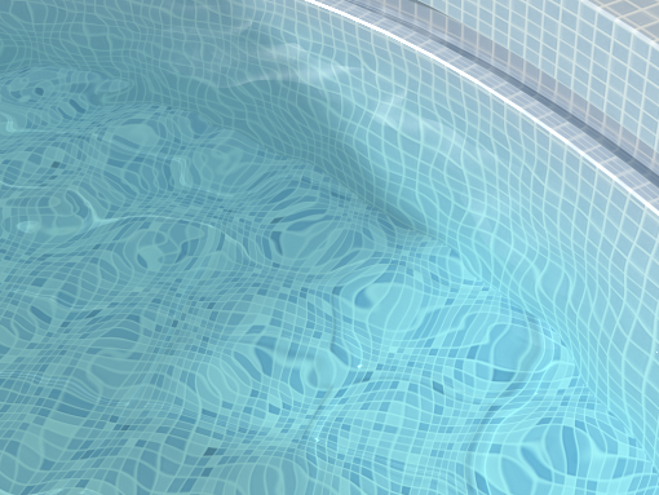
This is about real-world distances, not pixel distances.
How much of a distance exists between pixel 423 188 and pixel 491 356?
1.51ft

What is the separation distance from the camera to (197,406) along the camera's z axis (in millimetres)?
1843

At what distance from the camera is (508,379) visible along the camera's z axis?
6.08 feet

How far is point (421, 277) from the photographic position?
204 centimetres

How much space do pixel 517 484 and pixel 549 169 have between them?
769mm

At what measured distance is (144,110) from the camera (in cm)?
249

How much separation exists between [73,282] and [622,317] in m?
0.97

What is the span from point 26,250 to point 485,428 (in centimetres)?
93

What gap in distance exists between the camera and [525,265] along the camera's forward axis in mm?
2054

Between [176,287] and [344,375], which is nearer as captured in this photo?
[344,375]

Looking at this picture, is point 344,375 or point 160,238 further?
point 160,238

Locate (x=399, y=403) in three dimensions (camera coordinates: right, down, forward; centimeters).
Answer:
(11, 25, 183)

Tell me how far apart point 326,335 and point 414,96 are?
2.43 ft

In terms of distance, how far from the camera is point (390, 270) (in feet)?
6.76

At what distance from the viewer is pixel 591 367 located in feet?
6.11

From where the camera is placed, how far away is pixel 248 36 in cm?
271

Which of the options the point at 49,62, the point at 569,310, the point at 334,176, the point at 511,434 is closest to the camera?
the point at 511,434

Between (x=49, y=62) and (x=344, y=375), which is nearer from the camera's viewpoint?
(x=344, y=375)

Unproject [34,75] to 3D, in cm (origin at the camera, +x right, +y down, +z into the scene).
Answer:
(-68, -39, 262)

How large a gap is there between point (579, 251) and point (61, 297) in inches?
36.7

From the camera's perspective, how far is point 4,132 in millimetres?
2451

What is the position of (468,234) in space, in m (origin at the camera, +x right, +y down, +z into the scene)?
(0.26, -0.02, 2.13)

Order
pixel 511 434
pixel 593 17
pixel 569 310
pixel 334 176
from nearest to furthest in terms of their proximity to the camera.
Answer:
pixel 511 434
pixel 569 310
pixel 593 17
pixel 334 176
